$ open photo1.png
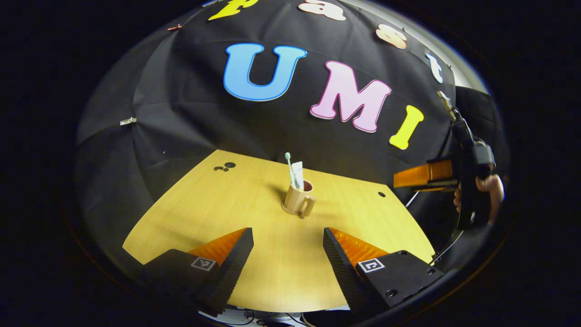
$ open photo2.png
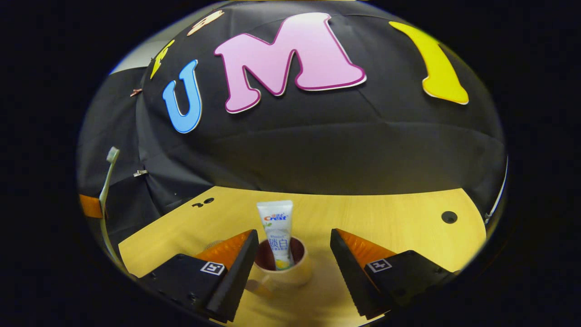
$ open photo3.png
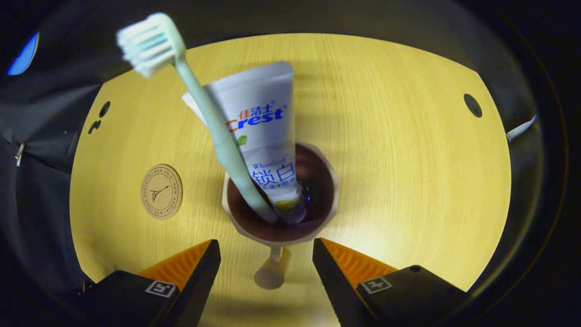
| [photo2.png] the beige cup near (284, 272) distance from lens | 13cm. |
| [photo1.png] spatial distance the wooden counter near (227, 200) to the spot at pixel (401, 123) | 91cm. |
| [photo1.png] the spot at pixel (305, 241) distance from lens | 37cm. |
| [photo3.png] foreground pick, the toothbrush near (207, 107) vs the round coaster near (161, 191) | The toothbrush. |
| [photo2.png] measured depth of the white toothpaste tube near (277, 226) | 16cm. |
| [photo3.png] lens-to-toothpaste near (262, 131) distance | 9cm. |
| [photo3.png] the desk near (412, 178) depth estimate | 20cm. |
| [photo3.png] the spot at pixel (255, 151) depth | 9cm. |
